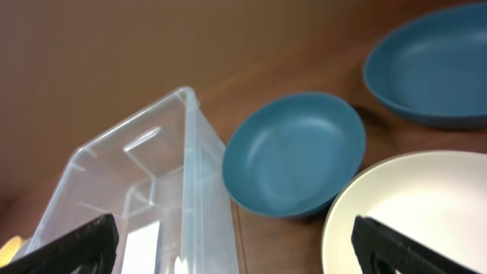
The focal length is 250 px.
claw tip to the cream plate at 415,209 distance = 24.7 centimetres
